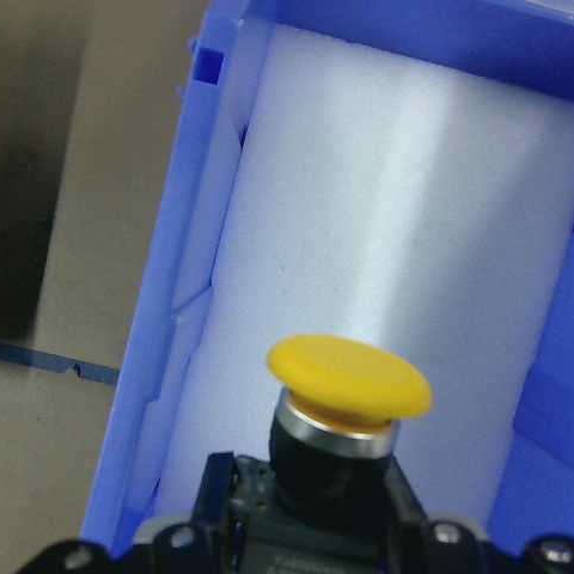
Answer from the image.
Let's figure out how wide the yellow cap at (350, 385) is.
~42 millimeters.
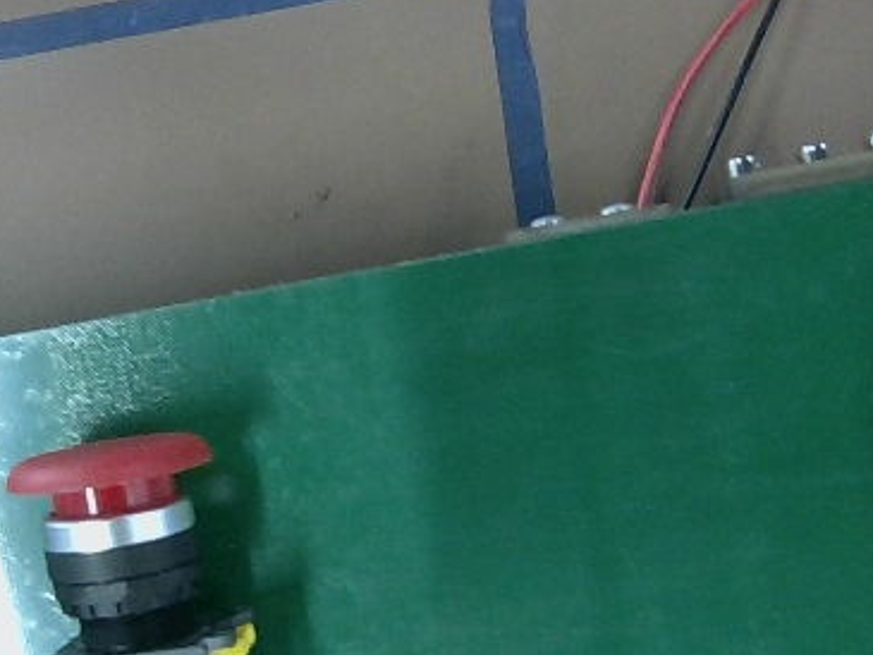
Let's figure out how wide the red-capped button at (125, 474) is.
~15 millimeters.
